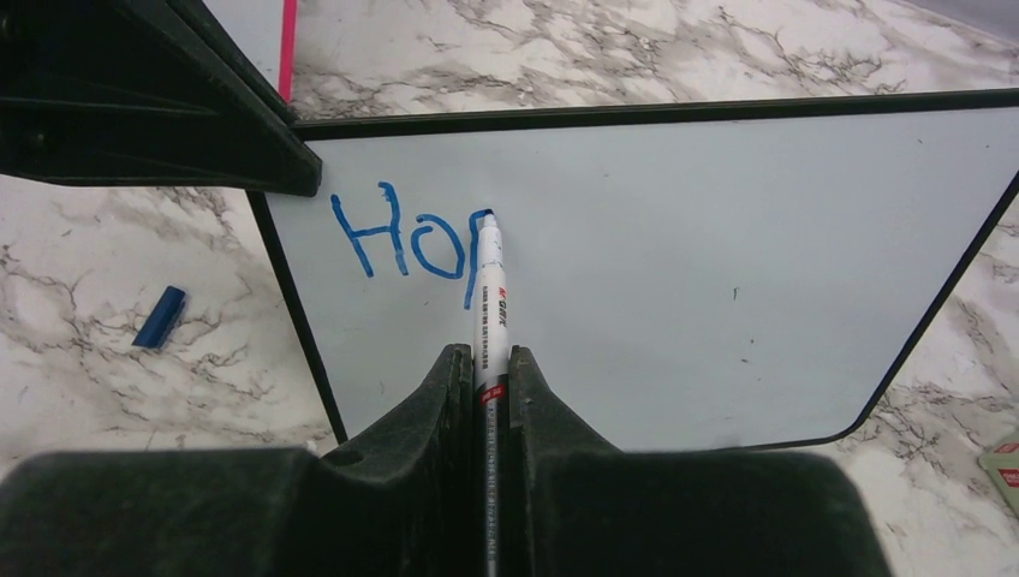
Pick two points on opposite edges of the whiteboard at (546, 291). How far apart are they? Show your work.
Physical size ≈ 29.0 cm
Edge pixels: (299, 302), (952, 274)
Apparent size = √((952 − 299)² + (302 − 274)²) = 654 px
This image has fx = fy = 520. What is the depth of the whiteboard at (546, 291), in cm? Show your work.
Depth = focal length × physical size / apparent size = 520 × 29.0 / 654 = 23.1 cm
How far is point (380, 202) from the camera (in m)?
0.186
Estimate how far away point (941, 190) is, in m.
0.208
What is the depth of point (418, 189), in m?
0.184
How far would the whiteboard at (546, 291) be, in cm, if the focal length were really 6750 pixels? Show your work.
Depth = focal length × physical size / apparent size = 6750 × 29.0 / 654 = 299.3 cm
